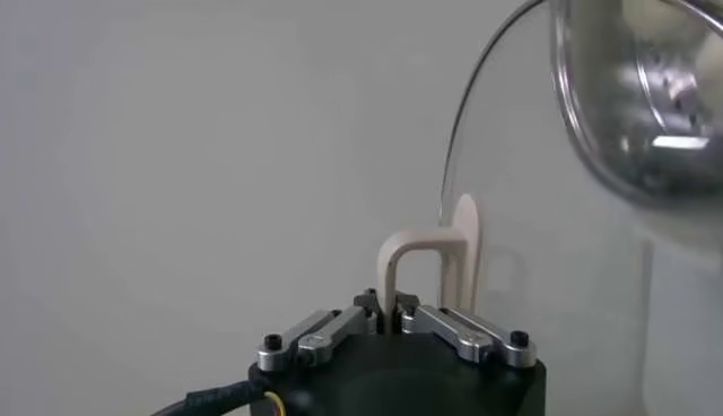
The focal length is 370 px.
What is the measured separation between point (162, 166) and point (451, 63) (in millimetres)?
477

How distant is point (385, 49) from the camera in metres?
0.512

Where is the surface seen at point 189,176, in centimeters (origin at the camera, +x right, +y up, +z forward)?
(-28.5, 5.6, 59.9)

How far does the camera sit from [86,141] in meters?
0.621

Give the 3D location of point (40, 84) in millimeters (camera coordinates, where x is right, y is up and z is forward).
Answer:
(-544, 213, 615)

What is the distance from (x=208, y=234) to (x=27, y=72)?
40.5 cm

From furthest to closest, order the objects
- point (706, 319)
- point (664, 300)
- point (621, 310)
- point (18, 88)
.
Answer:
point (18, 88), point (621, 310), point (664, 300), point (706, 319)

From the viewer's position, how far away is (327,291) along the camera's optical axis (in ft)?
1.980

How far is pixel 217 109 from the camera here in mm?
567

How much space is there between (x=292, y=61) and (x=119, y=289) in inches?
19.97

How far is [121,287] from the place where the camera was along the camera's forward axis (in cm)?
65.9

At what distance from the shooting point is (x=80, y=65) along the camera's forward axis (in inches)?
23.53

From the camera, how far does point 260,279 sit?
0.618 meters

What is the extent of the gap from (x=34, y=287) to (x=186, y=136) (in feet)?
1.457

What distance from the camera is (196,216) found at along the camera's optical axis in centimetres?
61.2

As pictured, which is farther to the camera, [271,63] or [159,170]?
[159,170]

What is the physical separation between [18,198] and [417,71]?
72.9cm

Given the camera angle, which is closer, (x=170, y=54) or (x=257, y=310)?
(x=170, y=54)

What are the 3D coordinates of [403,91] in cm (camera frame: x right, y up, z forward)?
(5.5, 16.9, 52.2)

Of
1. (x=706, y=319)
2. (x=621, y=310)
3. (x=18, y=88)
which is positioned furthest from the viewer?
(x=18, y=88)

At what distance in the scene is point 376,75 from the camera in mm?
521

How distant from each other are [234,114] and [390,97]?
23.9 centimetres

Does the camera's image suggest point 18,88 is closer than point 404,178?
No
